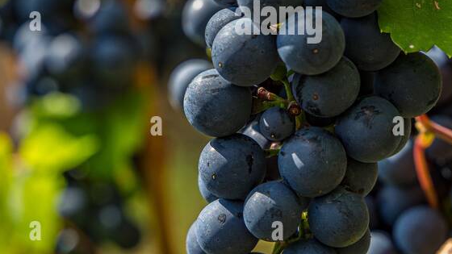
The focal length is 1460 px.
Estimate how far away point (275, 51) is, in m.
0.31
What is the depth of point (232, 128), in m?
0.32
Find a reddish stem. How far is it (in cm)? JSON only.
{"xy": [424, 170], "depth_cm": 38.1}
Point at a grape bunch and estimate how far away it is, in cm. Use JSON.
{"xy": [291, 29], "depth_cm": 30.4}
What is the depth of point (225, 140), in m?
0.32
